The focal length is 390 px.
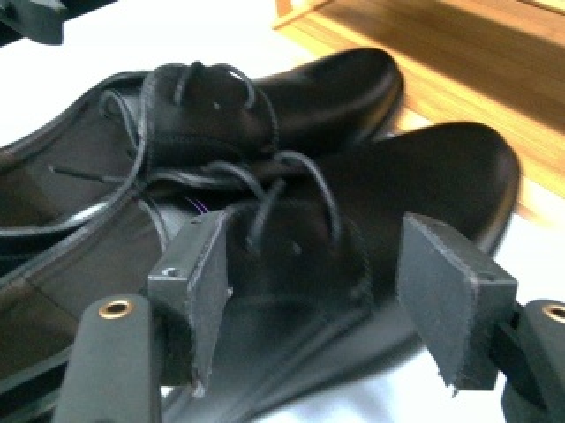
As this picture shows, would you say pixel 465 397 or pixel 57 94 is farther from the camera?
pixel 57 94

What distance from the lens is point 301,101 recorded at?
0.707 ft

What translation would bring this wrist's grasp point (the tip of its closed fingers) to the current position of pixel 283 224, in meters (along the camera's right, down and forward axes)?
(-0.006, -0.002, 0.029)

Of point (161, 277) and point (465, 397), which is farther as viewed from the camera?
point (465, 397)

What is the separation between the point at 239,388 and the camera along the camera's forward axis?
13.6 centimetres

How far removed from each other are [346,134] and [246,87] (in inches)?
2.90

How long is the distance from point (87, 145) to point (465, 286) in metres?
0.185

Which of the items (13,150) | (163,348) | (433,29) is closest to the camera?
(163,348)

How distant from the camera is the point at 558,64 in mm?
295

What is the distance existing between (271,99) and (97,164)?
0.309 feet

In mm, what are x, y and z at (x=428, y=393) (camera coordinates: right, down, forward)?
(70, 88, 184)

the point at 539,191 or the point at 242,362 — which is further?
the point at 539,191

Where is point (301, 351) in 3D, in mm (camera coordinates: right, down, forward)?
(7, 52, 142)

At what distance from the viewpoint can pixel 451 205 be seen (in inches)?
7.14

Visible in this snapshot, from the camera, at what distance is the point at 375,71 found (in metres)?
0.248

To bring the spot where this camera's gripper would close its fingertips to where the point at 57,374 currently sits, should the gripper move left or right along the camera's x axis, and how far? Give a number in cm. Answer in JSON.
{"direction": "left", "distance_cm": 4.4}

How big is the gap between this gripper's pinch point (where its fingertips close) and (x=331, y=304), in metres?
0.044

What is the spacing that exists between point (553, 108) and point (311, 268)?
24.1 cm

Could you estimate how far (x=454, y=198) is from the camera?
0.183 metres

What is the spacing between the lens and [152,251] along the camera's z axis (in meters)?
0.158

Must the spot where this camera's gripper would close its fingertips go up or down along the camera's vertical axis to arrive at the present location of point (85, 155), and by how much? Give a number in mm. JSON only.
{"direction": "up", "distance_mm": 34}

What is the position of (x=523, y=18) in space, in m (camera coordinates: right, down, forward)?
(0.208, -0.167, 0.333)

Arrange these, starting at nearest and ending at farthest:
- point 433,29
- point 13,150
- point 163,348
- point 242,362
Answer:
point 163,348 < point 242,362 < point 13,150 < point 433,29

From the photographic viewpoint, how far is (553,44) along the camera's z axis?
30.9 cm

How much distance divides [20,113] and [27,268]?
30.1 centimetres

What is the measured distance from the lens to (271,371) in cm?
13.9
